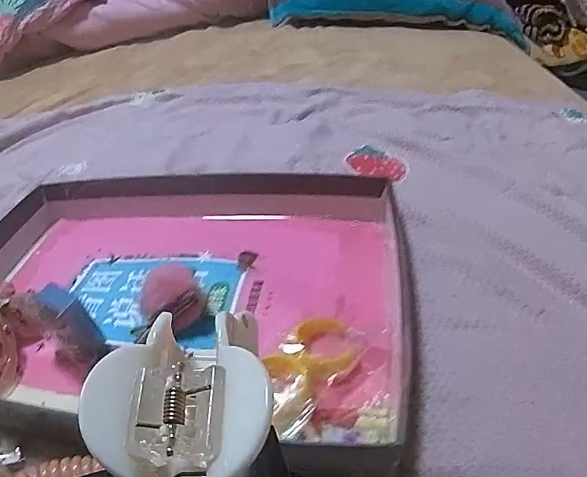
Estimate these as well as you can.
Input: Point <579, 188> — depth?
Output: 15.8in
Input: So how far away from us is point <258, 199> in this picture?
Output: 14.8in
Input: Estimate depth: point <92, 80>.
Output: 35.2in
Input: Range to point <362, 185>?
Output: 14.2in
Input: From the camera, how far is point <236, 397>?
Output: 3.7in
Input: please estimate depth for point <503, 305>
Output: 11.0in
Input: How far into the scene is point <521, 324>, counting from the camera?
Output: 10.5in
